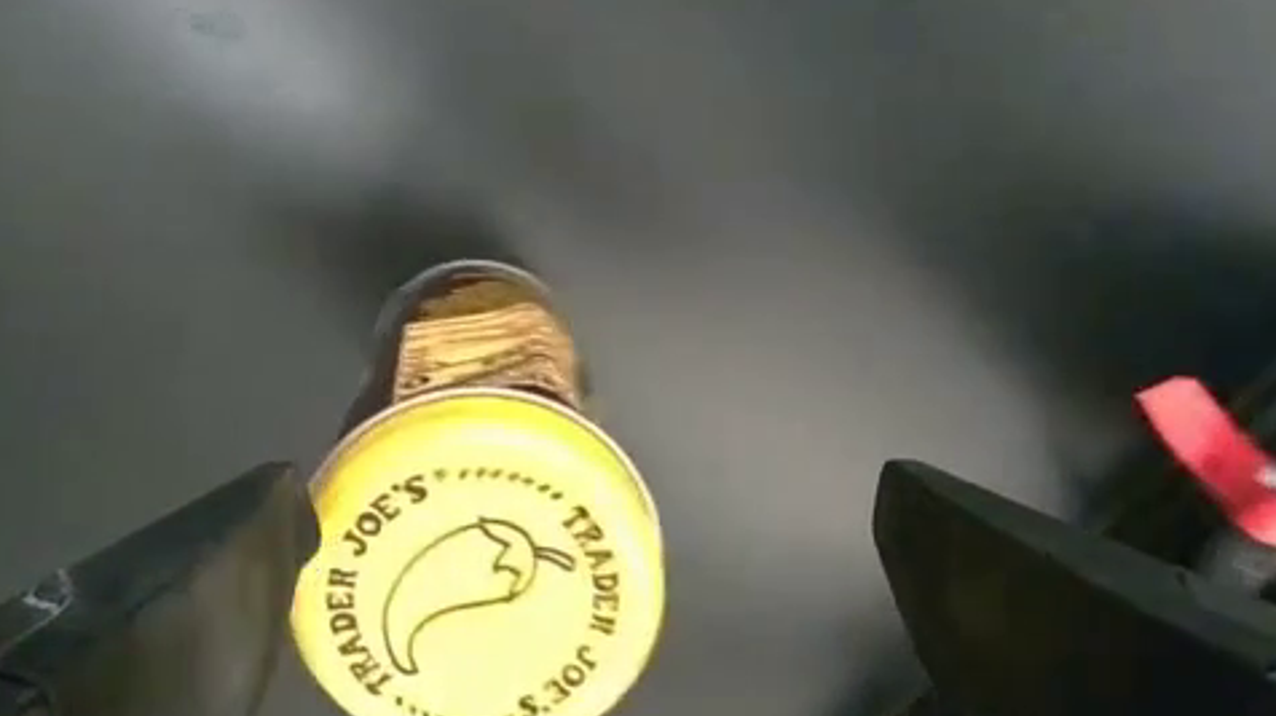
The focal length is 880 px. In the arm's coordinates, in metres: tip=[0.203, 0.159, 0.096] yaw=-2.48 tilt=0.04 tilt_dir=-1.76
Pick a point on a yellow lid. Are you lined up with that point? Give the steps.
Yellow lid: at (473, 585)
Spot straight below the gripper: (609, 508)
Offset right in the picture ≈ -0.016 m
Offset up in the picture ≈ -0.006 m
Picture right, in the arm's axes = (cos(yaw), sin(yaw)) = (cos(-2.48), sin(-2.48)) = (-0.789, -0.614)
Picture up, in the arm's axes = (-sin(yaw), cos(yaw)) = (0.614, -0.789)
Move = offset right × picture right + offset up × picture up = -0.016 × (-0.789, -0.614) + (-0.006) × (0.614, -0.789) = (0.009, 0.015) m
Goal = tip + move = (0.203, 0.159) + (0.009, 0.015) = (0.212, 0.174) m
Length of the move = √(0.009² + 0.015²) = 0.017 m
Lined up (within 0.02 m)? 0.017 < 0.02, so yes
